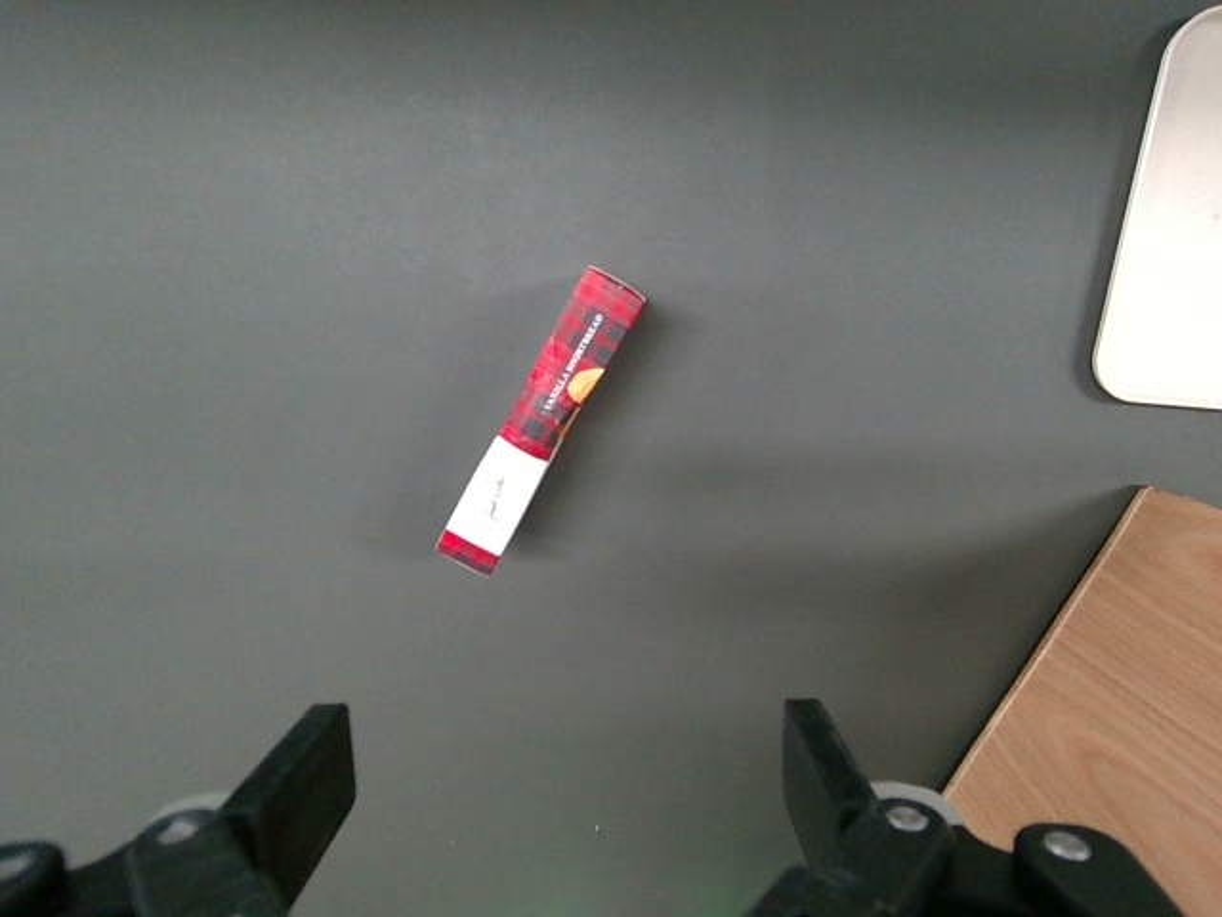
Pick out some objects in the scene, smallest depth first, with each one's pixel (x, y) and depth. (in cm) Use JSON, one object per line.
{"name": "red plaid box", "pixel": [602, 308], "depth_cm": 46.5}
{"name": "white tray", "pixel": [1159, 341], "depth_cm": 55.4}

